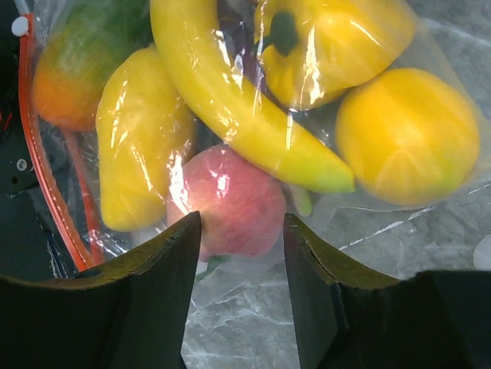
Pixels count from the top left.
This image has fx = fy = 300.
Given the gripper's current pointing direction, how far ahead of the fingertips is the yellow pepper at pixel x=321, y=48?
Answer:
5.7 cm.
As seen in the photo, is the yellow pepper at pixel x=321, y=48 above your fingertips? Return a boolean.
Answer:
True.
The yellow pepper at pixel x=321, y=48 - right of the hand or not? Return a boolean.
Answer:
True
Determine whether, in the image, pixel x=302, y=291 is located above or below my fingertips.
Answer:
Below.
